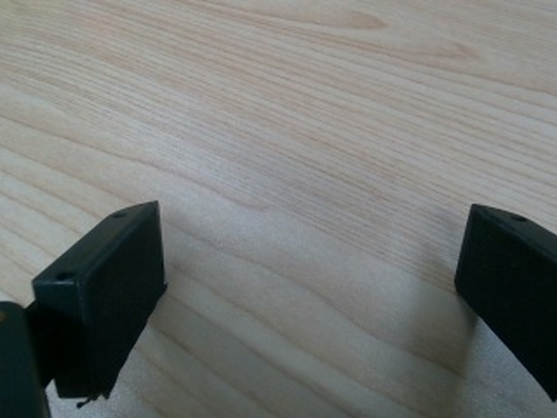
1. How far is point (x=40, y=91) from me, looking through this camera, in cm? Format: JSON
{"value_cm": 13.3}
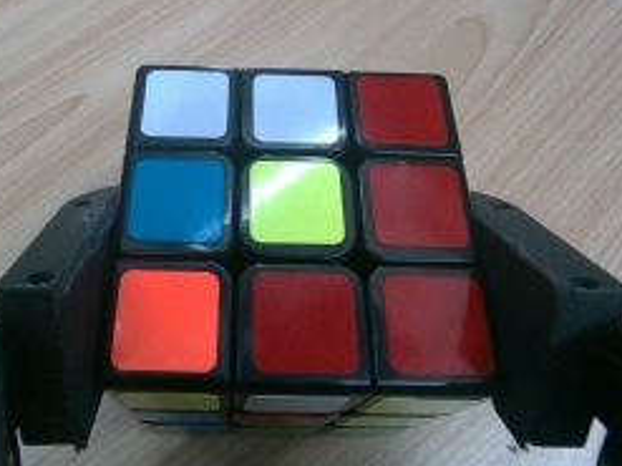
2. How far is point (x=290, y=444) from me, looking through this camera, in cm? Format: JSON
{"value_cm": 12.5}
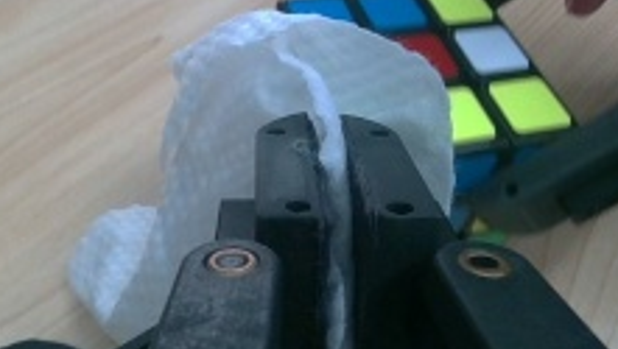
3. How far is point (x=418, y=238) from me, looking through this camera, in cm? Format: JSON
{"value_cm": 7.0}
